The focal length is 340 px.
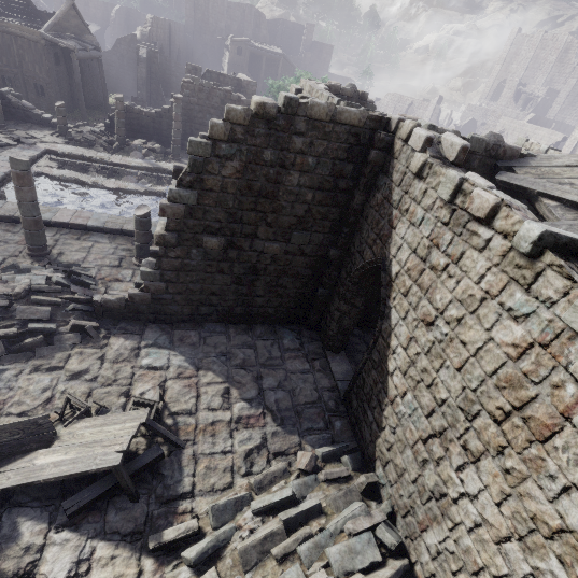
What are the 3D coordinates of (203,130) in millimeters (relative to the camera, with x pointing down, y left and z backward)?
(-11761, 6347, -25900)

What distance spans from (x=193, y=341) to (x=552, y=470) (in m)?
8.93

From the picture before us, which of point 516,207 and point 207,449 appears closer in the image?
point 516,207

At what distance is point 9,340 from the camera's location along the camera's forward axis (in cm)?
884

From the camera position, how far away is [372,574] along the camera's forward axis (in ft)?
19.1

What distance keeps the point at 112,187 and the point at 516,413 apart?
67.0 ft

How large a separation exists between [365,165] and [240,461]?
7.85 metres

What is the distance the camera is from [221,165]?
8524 mm

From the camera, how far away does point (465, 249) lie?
18.8 ft

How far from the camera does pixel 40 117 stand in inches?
936

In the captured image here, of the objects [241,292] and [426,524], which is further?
[241,292]

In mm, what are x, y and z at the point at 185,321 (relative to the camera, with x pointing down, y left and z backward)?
(1054, 3346, -11130)

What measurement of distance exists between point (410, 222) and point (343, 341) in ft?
15.7

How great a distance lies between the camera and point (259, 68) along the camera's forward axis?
1911 inches

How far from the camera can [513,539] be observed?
4.41 metres

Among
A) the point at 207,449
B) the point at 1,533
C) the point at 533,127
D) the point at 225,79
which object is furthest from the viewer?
the point at 533,127

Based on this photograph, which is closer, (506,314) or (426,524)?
(506,314)

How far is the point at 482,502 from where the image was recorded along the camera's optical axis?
16.2 ft

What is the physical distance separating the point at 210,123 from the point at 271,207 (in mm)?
2498

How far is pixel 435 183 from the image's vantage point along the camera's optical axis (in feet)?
21.7

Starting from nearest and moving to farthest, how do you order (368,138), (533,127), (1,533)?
(1,533) → (368,138) → (533,127)

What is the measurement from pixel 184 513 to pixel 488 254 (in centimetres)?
730

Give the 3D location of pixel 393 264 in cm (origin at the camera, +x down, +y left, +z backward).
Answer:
(-55, -233, -771)
